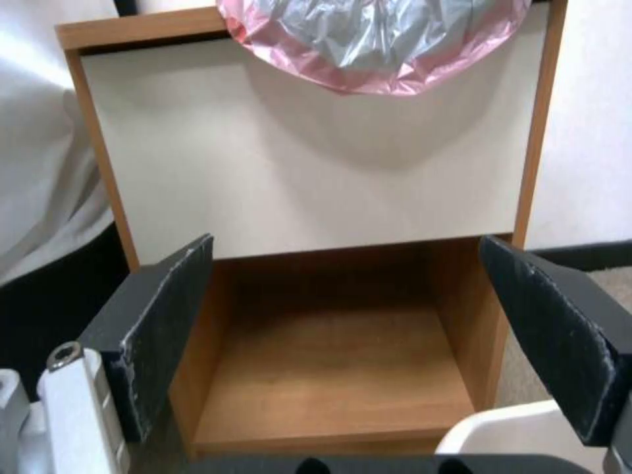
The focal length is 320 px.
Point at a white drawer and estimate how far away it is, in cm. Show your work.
Position in the image: (231, 149)
Edges: (111, 164), (530, 117)
Span in pixels = sqrt((530 - 111)^2 + (164 - 117)^2) = 422 px
Physical span ≈ 34.1 cm
Distance = focal length * physical span / span in pixels = 320 * 34.1 / 422 = 25.9 cm
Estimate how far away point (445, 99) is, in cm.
24.1
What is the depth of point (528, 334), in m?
0.09
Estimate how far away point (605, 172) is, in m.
0.62
